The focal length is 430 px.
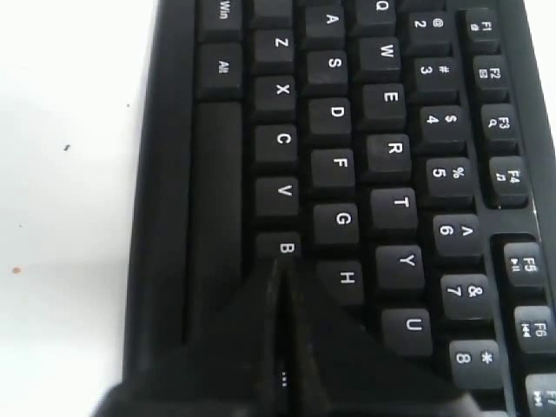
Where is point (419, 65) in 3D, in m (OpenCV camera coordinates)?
(0.051, -0.045, 0.154)

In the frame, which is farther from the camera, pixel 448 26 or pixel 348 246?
pixel 448 26

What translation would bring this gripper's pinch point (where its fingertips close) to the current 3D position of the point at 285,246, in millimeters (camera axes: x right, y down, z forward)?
(1, -16, 19)

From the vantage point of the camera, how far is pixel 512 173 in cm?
14.3

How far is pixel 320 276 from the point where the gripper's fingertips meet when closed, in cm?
2.0

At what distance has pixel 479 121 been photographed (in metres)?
0.149

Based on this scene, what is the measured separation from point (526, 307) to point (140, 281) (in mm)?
122

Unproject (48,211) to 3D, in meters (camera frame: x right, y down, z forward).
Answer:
(-0.087, 0.008, 0.164)

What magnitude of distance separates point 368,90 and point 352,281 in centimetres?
6.7

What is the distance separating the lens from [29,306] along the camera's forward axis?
15.4 centimetres

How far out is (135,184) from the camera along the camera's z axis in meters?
0.166

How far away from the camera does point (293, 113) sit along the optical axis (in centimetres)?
15.2

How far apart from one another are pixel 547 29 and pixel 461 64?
59 millimetres

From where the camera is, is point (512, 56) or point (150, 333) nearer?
point (150, 333)

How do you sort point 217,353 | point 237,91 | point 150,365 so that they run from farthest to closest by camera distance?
point 237,91
point 150,365
point 217,353

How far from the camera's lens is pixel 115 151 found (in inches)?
6.69

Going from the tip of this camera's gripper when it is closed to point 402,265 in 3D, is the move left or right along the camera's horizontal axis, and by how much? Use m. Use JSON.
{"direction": "right", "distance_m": 0.038}

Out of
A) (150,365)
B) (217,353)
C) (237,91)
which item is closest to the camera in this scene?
(217,353)

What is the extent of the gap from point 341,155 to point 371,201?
1.9 cm

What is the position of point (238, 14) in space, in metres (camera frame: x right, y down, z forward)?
(-0.015, -0.067, 0.163)

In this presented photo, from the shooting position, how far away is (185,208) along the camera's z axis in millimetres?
146

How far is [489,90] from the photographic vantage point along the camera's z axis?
0.151 metres

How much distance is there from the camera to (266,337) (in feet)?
0.243

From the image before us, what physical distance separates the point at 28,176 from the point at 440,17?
0.167 metres

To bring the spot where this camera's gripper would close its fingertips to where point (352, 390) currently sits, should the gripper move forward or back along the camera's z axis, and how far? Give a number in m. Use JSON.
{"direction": "back", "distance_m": 0.065}

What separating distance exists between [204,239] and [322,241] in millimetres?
39
